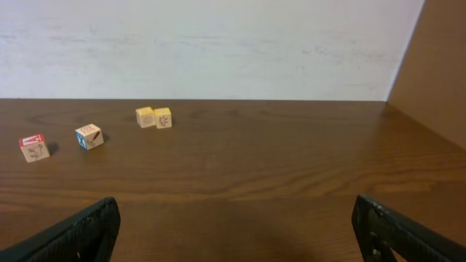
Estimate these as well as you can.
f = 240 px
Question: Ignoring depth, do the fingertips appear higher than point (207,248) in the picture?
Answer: Yes.

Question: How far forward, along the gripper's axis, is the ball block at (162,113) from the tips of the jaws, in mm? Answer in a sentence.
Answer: The approach-axis offset between the TCP and the ball block at (162,113) is 364 millimeters.

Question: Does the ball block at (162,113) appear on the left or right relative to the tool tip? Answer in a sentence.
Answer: Relative to the gripper, the ball block at (162,113) is on the left.

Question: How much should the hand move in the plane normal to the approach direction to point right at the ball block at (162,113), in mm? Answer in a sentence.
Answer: To center the ball block at (162,113) on the tool axis, the gripper moves 137 millimeters to the left and 92 millimeters down.

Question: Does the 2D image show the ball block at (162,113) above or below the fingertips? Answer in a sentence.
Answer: The ball block at (162,113) appears above the fingertips in the 2D image.

